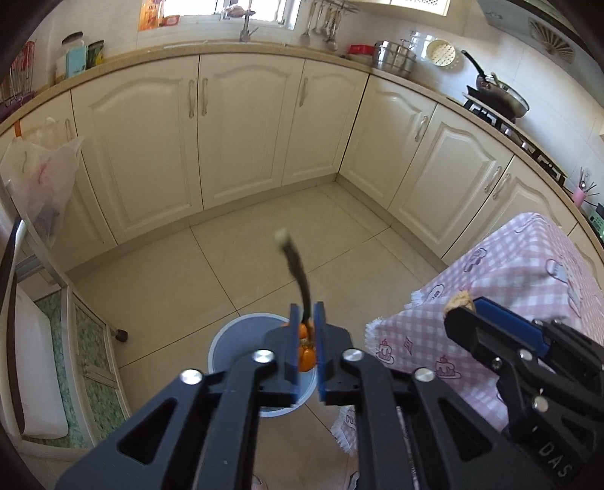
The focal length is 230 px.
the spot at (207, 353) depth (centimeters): 67.2
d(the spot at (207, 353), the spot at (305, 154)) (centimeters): 101.4
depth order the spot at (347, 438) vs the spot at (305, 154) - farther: spot at (305, 154)
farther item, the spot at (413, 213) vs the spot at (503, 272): spot at (413, 213)
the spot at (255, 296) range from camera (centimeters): 85.4
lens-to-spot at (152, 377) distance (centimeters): 56.1
